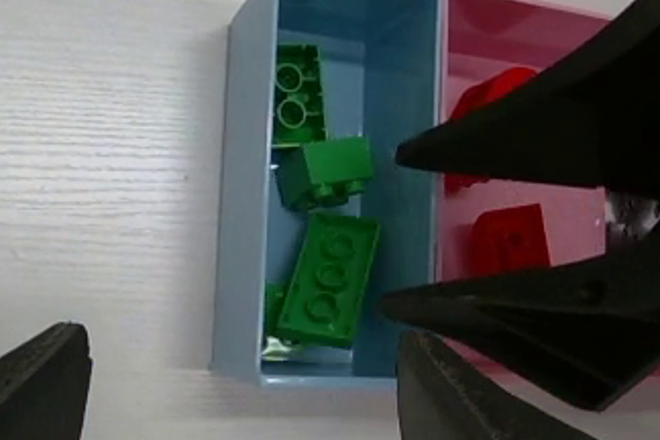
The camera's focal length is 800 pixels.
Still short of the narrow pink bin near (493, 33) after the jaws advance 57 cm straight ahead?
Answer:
no
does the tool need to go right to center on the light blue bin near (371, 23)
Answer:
yes
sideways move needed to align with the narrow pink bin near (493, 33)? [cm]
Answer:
Best guess: 11.3 cm to the right.
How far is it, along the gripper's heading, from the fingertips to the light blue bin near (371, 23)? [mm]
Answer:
237 mm.
